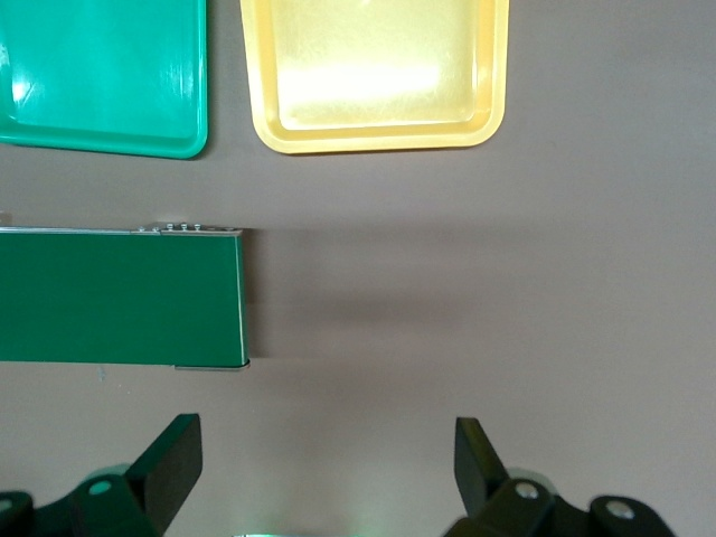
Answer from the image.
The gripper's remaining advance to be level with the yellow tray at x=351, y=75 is 332 mm.
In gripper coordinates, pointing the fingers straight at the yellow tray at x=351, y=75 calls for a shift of 4 mm to the right and 234 mm up.
